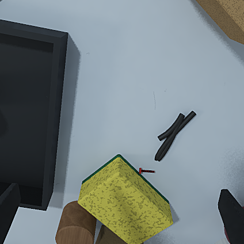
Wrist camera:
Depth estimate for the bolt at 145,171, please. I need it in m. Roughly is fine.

0.33 m

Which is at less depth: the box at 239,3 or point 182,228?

the box at 239,3

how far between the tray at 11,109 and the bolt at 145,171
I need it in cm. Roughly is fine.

17 cm

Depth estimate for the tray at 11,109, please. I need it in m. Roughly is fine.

0.30 m

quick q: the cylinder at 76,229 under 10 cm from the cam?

no

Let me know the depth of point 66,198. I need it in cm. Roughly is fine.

35 cm

